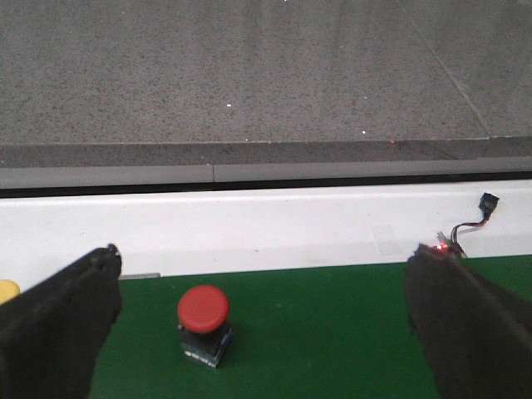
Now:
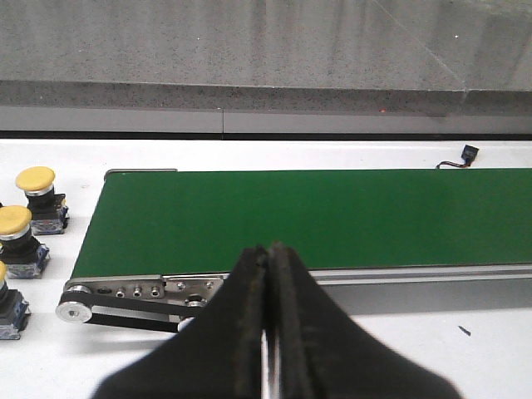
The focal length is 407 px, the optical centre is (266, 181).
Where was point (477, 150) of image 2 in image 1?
[497, 199]
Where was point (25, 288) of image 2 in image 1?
out of view
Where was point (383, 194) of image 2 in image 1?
[396, 303]
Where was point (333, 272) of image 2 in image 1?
out of view
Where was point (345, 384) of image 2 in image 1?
on the gripper
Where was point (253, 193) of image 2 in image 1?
[246, 308]
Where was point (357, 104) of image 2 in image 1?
[365, 155]
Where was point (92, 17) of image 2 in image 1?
[60, 33]
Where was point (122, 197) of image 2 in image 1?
hidden
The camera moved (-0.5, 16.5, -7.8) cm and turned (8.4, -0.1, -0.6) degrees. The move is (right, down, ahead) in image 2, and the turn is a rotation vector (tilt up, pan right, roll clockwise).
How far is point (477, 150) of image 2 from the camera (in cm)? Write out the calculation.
In image 1: (497, 199)
Lens distortion: small
Corrected for the turn = (497, 199) rotated by (-8.4, 0.1, 0.6) degrees = (502, 262)
Parallax in y = 262 − 150 = 112 px
Pixels from centre = 262 − 181 = 81 px
Depth = (focal length × move down − pixels from centre × move ahead) / parallax = (407 × 16.5 − 81 × (-7.8)) / 112 = (6715.5 − (-631.8)) / 112 = 7347.3 / 112 = 65.6 cm
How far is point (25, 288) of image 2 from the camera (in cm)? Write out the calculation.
In image 1: out of view, so can't triangulate
Depth by eye ≈ 41.4 cm
